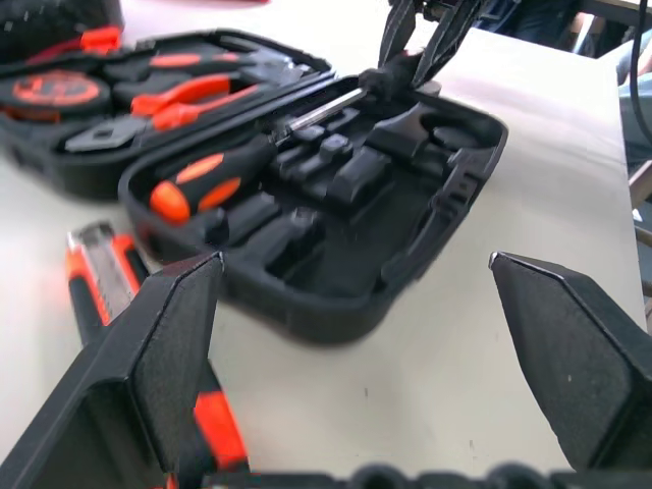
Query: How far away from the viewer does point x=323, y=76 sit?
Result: 12.1 in, roughly.
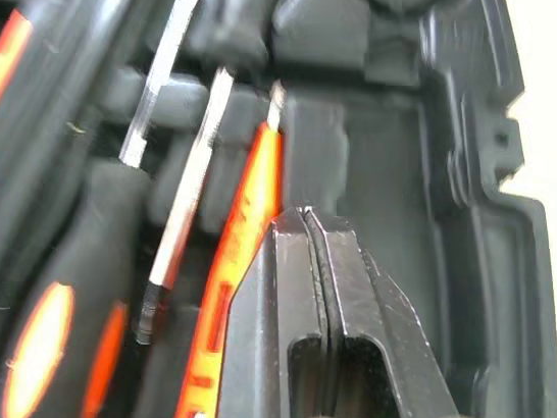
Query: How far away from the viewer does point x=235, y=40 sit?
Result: 5.6 in, roughly.
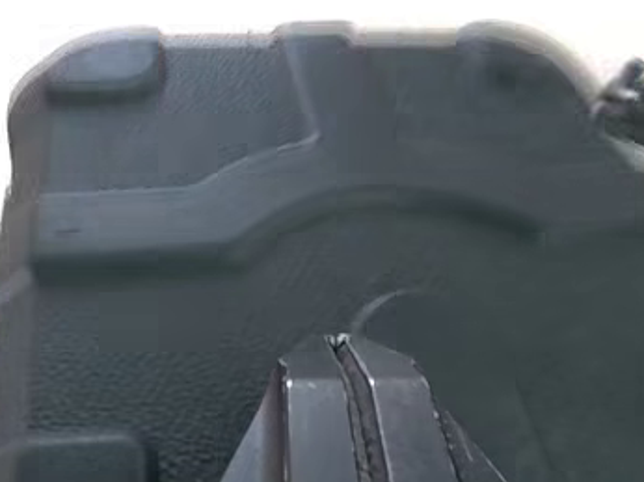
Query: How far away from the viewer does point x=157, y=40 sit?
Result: 6.3 in, roughly.
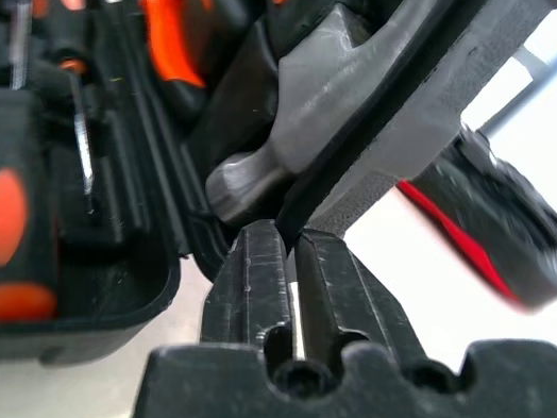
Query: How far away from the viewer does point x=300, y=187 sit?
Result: 4.0 in, roughly.
